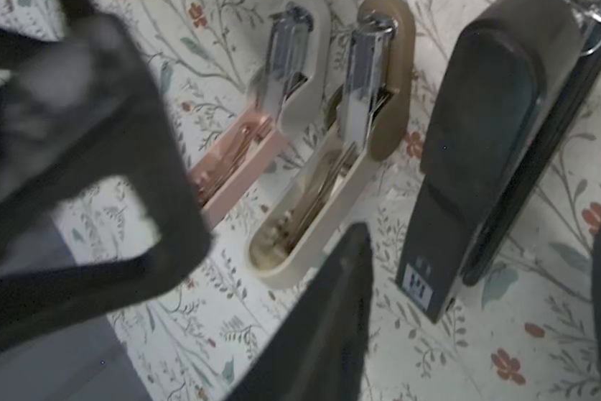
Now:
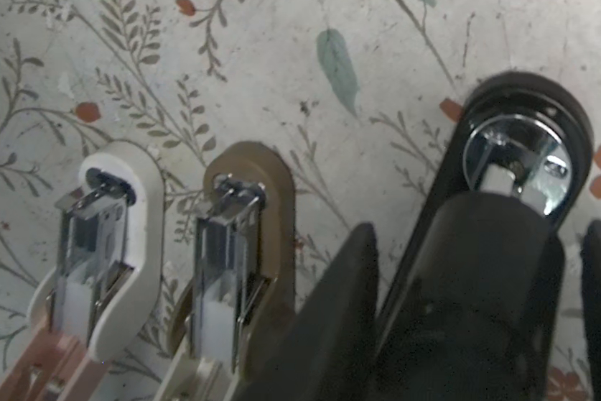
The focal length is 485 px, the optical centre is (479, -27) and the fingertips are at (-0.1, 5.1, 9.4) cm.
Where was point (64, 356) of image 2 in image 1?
[263, 126]
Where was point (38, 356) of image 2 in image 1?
[247, 123]
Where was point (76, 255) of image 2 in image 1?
[275, 61]
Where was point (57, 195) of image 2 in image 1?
[265, 28]
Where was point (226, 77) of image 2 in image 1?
out of view
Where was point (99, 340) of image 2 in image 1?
[283, 119]
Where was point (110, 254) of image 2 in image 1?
[294, 66]
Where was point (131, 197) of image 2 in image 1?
[311, 25]
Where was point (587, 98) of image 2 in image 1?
out of view
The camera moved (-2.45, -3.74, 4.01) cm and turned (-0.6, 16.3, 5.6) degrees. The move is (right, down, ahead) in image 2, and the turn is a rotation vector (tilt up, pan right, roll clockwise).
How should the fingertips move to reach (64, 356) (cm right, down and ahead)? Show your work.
Match in image 1: (263, 126)
Lens distortion: small
Corrected for the turn = (263, 126) rotated by (0.6, -16.3, -5.6) degrees = (90, 181)
Shift in y = 181 - 356 = -175 px
Pixels from centre = 181 - (-27) = 208 px
Depth = (focal length * move down - pixels from centre * move ahead) / shift = (485 * (-3.74) - 208 * 4.01) / (-175) = (-1813.9 - 834.08) / (-175) = -2647.98 / (-175) = 15.1 cm
Right of the camera ≈ -13.0 cm
Down from the camera ≈ 11.2 cm
Offset = (right, down, depth) - fingertips = (-13.0, 11.2, 15.1) - (-0.1, 5.1, 9.4) = (-12.9, 6.1, 5.7) cm
If I closed now, would that point be between the fingertips? no
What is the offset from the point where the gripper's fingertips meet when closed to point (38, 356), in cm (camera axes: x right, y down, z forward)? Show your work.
Match in image 1: (247, 123)
Lens distortion: small
Corrected for the turn = (247, 123) rotated by (0.6, -16.3, -5.6) degrees = (67, 181)
Shift in y = 181 - 356 = -175 px
Pixels from centre = 181 - (-27) = 208 px
Depth = (focal length * move down - pixels from centre * move ahead) / shift = (485 * (-3.74) - 208 * 4.01) / (-175) = (-1813.9 - 834.08) / (-175) = -2647.98 / (-175) = 15.1 cm
Right of the camera ≈ -13.8 cm
Down from the camera ≈ 11.2 cm
Offset = (right, down, depth) - fingertips = (-13.8, 11.2, 15.1) - (-0.1, 5.1, 9.4) = (-13.7, 6.1, 5.7) cm
If I closed now, would that point be between the fingertips? no
